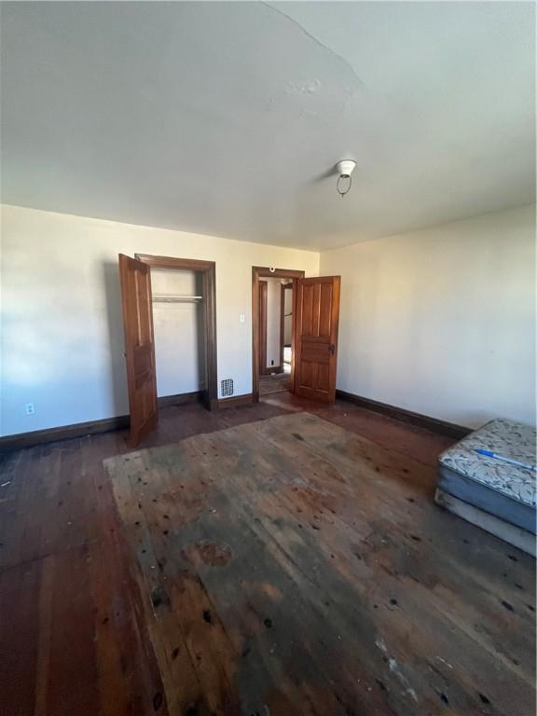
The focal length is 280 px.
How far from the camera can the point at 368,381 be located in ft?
14.3

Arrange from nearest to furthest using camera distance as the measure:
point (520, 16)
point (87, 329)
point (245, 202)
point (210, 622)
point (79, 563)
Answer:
point (520, 16)
point (210, 622)
point (79, 563)
point (245, 202)
point (87, 329)

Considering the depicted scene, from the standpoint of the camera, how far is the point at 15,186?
232cm

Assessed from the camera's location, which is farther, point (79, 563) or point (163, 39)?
point (79, 563)

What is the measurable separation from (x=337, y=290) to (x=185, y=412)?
293cm

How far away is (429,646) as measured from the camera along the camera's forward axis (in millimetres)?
1277

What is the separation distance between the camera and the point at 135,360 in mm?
3068

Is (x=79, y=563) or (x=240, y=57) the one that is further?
(x=79, y=563)

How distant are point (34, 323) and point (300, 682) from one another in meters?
3.59

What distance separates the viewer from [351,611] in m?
1.43

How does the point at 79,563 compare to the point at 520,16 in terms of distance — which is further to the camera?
the point at 79,563

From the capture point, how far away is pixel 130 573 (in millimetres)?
1615

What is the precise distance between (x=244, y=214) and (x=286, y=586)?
10.3 feet

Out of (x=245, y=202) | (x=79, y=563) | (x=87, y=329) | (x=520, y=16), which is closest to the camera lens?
(x=520, y=16)

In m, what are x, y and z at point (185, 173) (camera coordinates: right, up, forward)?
(-0.61, 1.36, 2.08)

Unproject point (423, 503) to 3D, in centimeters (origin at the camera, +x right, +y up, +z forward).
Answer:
(122, -115, 221)

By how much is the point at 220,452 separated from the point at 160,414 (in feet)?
5.03

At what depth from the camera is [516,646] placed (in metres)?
1.28

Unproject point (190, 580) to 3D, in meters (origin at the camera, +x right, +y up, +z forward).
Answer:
(-0.44, -1.25, 1.58)

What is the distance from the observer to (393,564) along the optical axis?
5.56 ft

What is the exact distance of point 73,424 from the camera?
3264 mm

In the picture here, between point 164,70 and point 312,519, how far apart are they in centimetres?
264

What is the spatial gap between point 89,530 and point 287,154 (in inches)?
112
